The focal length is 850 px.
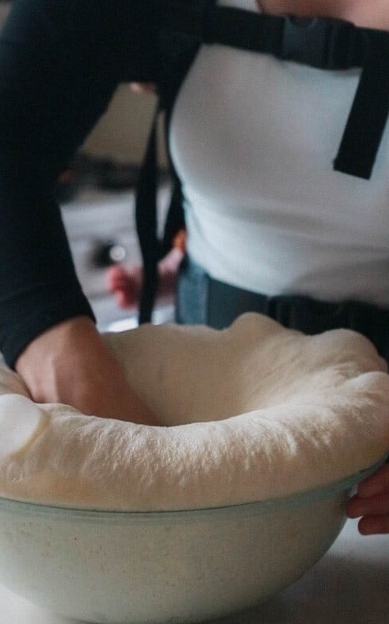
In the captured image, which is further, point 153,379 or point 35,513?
point 153,379

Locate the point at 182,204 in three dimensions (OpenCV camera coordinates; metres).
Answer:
(-0.01, -0.10, 0.81)

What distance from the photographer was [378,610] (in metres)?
0.49

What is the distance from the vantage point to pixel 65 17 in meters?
0.70

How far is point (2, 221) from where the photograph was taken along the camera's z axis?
24.2 inches

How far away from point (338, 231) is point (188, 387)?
195 mm

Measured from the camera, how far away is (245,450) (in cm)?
41

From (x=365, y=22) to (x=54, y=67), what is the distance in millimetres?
252

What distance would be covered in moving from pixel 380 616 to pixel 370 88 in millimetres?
366

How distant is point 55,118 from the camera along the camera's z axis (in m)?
0.73

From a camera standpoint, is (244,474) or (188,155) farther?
(188,155)

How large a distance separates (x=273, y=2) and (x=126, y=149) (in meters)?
1.74

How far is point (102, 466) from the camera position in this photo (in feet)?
1.30

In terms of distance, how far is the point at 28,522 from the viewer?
41 cm

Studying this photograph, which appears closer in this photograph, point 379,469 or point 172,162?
point 379,469

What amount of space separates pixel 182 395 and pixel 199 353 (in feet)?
0.11

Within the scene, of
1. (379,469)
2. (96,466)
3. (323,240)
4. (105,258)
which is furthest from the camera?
(105,258)

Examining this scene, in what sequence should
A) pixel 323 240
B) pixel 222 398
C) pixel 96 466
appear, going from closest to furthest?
pixel 96 466 → pixel 222 398 → pixel 323 240

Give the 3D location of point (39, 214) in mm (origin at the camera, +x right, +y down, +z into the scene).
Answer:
(-114, -72, 629)

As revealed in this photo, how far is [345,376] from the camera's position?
1.72 ft

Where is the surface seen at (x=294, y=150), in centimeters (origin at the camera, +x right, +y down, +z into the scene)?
(8, -13, 69)

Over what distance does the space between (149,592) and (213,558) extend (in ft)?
0.12

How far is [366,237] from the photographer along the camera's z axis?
26.9 inches
